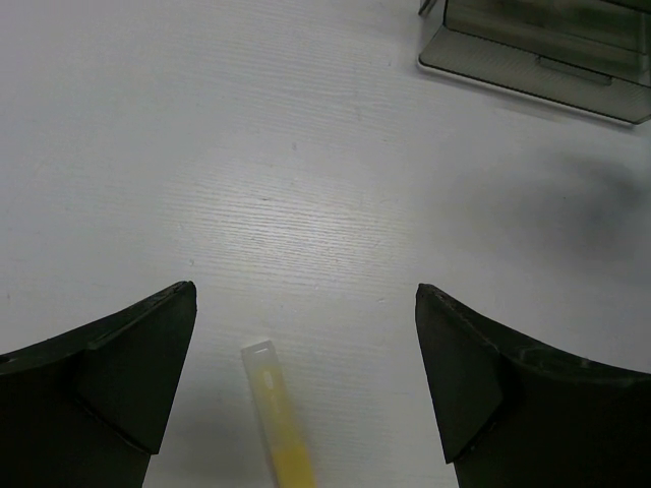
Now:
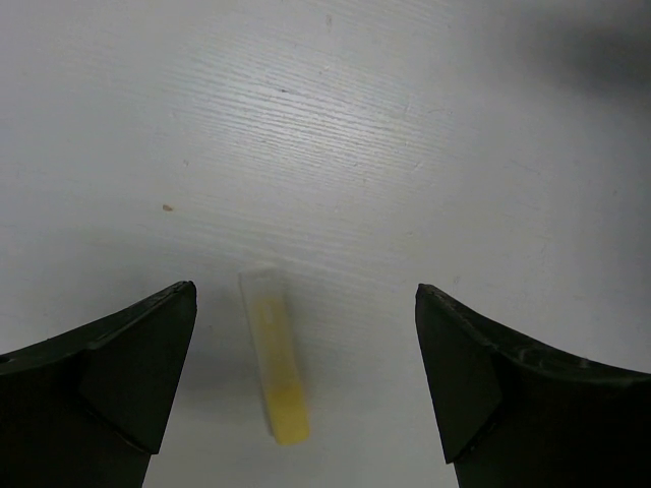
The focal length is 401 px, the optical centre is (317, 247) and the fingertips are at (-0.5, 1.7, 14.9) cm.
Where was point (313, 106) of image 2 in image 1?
[289, 208]
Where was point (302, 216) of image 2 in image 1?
[289, 294]
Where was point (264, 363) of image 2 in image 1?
[269, 426]
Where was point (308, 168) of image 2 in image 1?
[290, 255]
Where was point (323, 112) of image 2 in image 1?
[297, 211]
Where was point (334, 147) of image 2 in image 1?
[309, 237]
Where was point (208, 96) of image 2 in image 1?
[206, 209]
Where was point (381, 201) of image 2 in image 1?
[353, 276]
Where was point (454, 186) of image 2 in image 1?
[410, 257]
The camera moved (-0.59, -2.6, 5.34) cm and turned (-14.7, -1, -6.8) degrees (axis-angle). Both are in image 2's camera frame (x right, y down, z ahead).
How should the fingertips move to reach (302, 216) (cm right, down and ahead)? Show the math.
Same point in image 1: (289, 294)
Lens distortion: small
Corrected for the turn = (289, 294) rotated by (14.7, 1, 6.8) degrees = (297, 188)
Disparity in y = 188 - 216 = -28 px
Pixels from centre = 188 - 247 = -59 px
Depth = (focal length * move down - pixels from centre * move ahead) / disparity = (401 * (-2.6) - (-59) * 5.34) / (-28) = (-1042.6 - (-315.06)) / (-28) = -727.54 / (-28) = 26.0 cm
Right of the camera = (x - centre x) * depth / focal length = (302 - 317) * 26.0 / 401 = -1.0 cm
Down from the camera = (y - centre y) * depth / focal length = (216 - 247) * 26.0 / 401 = -2.0 cm
From the fingertips = (right, down, depth) - fingertips = (-1.0, -2.0, 26.0) - (-0.5, 1.7, 14.9) = (-0.5, -3.7, 11.1) cm
Is that point where the fingertips would close? no
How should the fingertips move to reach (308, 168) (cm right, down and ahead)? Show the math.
Same point in image 1: (290, 255)
Lens distortion: small
Corrected for the turn = (290, 255) rotated by (14.7, 1, 6.8) degrees = (302, 148)
Disparity in y = 148 - 168 = -20 px
Pixels from centre = 148 - 247 = -99 px
Depth = (focal length * move down - pixels from centre * move ahead) / disparity = (401 * (-2.6) - (-99) * 5.34) / (-20) = (-1042.6 - (-528.66)) / (-20) = -513.94 / (-20) = 25.7 cm
Right of the camera = (x - centre x) * depth / focal length = (308 - 317) * 25.7 / 401 = -0.6 cm
Down from the camera = (y - centre y) * depth / focal length = (168 - 247) * 25.7 / 401 = -5.1 cm
From the fingertips = (right, down, depth) - fingertips = (-0.6, -5.1, 25.7) - (-0.5, 1.7, 14.9) = (-0.1, -6.8, 10.8) cm
Is that point where the fingertips would close? no
